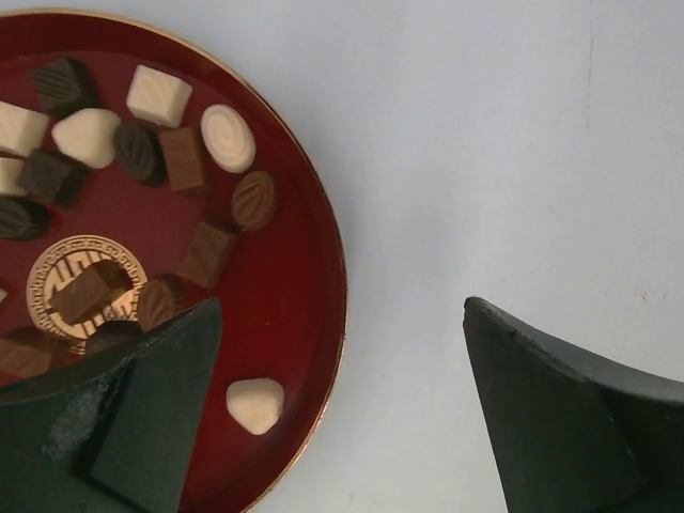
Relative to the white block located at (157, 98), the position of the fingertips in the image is lower.
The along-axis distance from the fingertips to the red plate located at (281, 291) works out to 2.4 inches.
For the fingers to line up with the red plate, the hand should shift 1.4 inches to the left.
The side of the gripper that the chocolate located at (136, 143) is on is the left.
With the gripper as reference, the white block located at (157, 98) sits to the left.
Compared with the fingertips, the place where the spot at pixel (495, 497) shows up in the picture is lower.
